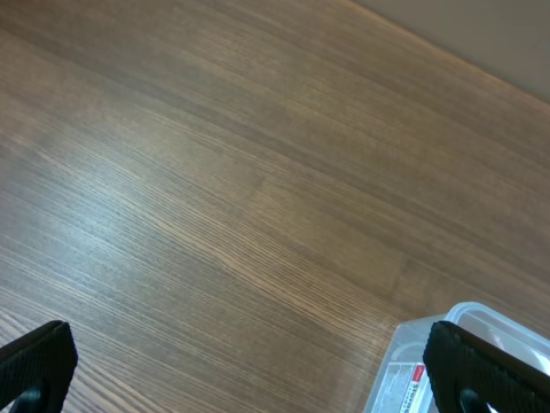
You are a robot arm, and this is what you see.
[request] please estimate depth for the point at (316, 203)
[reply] 37.8 cm
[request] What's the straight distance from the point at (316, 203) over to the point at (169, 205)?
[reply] 14.5 cm
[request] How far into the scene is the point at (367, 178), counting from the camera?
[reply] 39.9 cm
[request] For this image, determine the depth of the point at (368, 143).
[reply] 41.4 cm
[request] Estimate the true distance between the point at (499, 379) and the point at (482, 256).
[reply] 36.6 cm
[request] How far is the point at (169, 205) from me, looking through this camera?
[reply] 34.9 cm
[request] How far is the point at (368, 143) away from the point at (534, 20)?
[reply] 22.8 cm
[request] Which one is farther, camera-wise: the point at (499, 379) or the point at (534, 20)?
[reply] the point at (534, 20)
